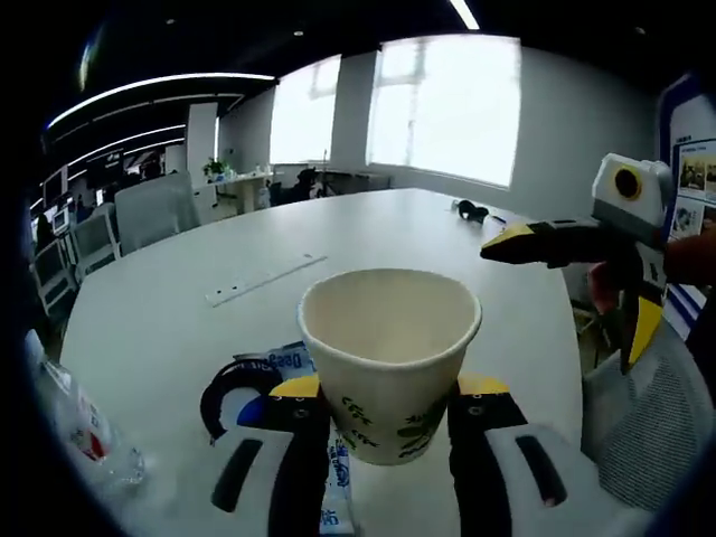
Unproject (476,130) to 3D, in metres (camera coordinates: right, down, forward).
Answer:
(0.953, -1.453, 1.913)

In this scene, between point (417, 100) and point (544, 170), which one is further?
point (417, 100)

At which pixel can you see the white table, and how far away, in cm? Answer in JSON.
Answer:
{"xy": [370, 231], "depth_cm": 74.2}

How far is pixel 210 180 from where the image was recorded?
2438 millimetres

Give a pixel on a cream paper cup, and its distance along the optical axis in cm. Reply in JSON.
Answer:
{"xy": [389, 351], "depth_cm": 12.4}

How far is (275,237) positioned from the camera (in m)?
0.634

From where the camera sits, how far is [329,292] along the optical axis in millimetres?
103

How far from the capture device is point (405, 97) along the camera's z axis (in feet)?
7.026

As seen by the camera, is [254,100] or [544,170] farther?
[254,100]

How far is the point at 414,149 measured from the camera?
235.1cm

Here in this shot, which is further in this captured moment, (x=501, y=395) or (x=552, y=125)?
(x=552, y=125)

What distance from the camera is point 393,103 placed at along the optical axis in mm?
2242

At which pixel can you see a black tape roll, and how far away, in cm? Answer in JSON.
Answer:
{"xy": [227, 395], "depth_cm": 19.4}

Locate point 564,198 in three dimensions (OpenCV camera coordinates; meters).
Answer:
(1.719, -0.719, 1.640)

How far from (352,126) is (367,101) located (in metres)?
0.397

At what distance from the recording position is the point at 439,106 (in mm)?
2003

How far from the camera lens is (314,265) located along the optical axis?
49.8cm

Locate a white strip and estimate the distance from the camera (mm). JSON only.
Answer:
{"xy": [266, 279], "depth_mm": 433}

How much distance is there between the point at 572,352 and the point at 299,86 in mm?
4440

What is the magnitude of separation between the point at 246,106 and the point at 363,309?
5.921 metres

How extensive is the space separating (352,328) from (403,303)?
0.028 metres

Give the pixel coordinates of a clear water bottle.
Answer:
(79, 430)
